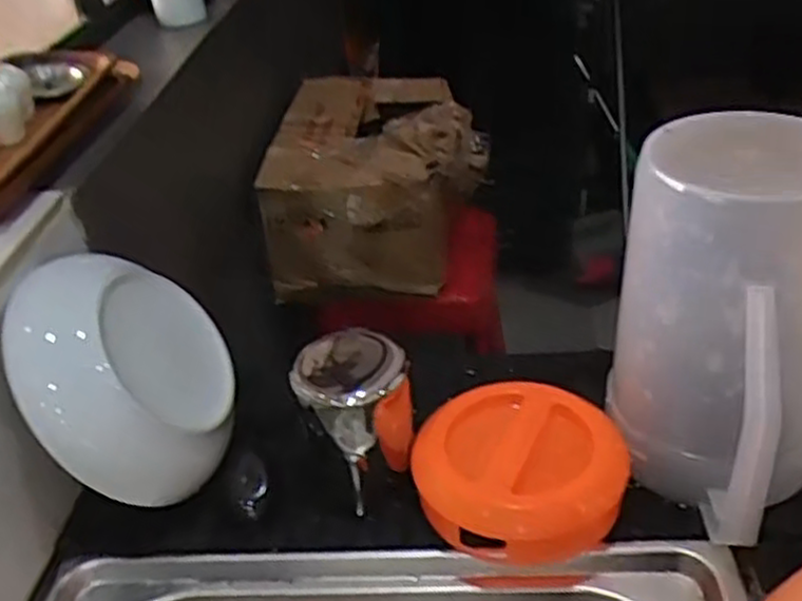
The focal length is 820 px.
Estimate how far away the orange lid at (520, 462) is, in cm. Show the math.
Opposite edges: (410, 470), (630, 470)
Real size: about 16.3 cm
Apparent size = 630 - 410 = 220 px
Depth = focal length * real size / apparent size = 820 * 16.3 / 220 = 60.8 cm
